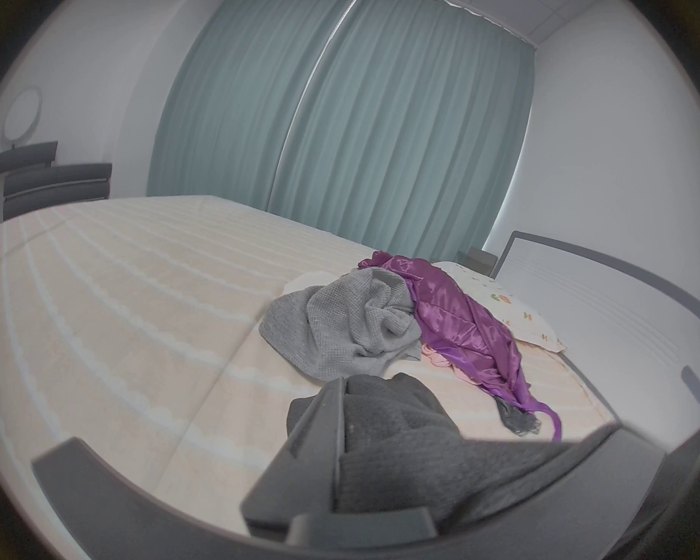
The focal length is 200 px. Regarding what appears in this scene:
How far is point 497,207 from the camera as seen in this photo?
1260 millimetres

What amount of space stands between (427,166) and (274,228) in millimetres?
1135

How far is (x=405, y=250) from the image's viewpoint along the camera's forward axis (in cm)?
145.3

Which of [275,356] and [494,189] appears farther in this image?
[494,189]

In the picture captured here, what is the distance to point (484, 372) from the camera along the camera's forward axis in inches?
10.74

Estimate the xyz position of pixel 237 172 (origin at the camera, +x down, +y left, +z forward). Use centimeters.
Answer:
(-86.7, 89.6, 132.8)

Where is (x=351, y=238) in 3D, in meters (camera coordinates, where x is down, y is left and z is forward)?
(-0.311, -0.010, 1.453)

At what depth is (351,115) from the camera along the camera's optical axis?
1.145 m

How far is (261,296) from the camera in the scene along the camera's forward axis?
0.302 metres

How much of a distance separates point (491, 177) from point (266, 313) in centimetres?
173.5

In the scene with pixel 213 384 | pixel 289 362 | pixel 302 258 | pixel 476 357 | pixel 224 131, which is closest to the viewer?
pixel 213 384

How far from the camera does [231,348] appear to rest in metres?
0.191

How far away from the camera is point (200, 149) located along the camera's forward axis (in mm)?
1265

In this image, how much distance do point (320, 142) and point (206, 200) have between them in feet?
2.816

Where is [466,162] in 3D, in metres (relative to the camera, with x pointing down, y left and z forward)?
(-0.865, -0.858, 1.189)

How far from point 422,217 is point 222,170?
164.4 centimetres

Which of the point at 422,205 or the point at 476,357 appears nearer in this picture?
the point at 476,357

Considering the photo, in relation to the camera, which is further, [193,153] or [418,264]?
[193,153]

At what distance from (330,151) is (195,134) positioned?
1.296 metres

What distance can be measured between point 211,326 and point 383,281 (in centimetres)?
22.8

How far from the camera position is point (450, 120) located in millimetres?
1084

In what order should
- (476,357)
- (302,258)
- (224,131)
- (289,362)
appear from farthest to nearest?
(224,131), (302,258), (476,357), (289,362)

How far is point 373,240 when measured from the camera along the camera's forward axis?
56.82 inches
